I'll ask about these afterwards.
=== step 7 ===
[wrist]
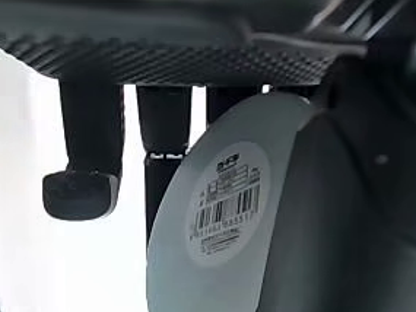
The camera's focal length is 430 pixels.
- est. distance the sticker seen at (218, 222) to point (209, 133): 25 millimeters
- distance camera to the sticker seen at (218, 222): 97 millimeters
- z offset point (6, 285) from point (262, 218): 157 millimeters
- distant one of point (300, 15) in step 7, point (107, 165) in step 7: Point (107, 165) in step 7
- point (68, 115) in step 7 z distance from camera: 126 millimeters
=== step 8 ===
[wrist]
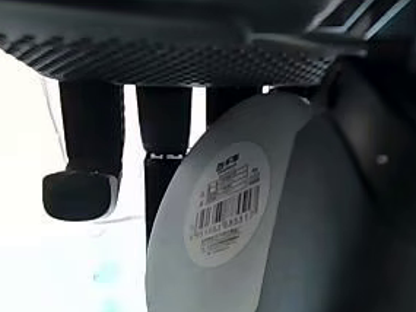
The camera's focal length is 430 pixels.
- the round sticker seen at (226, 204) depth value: 93 millimeters
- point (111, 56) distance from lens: 83 millimeters
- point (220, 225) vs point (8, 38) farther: Point (220, 225)
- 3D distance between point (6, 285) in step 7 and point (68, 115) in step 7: 164 millimeters
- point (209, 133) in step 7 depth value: 111 millimeters
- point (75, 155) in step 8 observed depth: 134 millimeters
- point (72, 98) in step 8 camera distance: 121 millimeters
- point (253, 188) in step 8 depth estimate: 88 millimeters
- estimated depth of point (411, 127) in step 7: 43 millimeters
